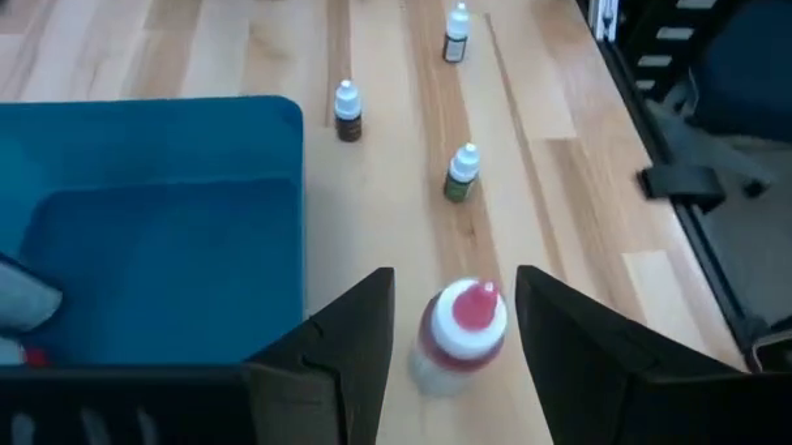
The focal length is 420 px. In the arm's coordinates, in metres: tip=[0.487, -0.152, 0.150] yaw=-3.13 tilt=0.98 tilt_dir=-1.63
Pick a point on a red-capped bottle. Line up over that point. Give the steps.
Red-capped bottle: pixel (465, 313)
Spot straight below the gripper: (413, 408)
Gap right in the image ≈ 0.010 m
Gap up in the image ≈ 0.012 m
Image right, in the arm's axes = (cos(yaw), sin(yaw)) = (cos(-3.13), sin(-3.13)) = (-1.000, -0.012)
Image up, in the arm's axes = (-sin(yaw), cos(yaw)) = (0.012, -1.000)
Move = gap right × image right + gap up × image up = 0.010 × (-1.000, -0.012) + 0.012 × (0.012, -1.000) = (-0.010, -0.012) m
New position = tip + move = (0.487, -0.152) + (-0.010, -0.012) = (0.477, -0.164) m
Length of the move = √((-0.010)² + (-0.012)²) = 0.016 m
Lined up to begin with (within 0.02 m)? 0.016 < 0.02, so yes
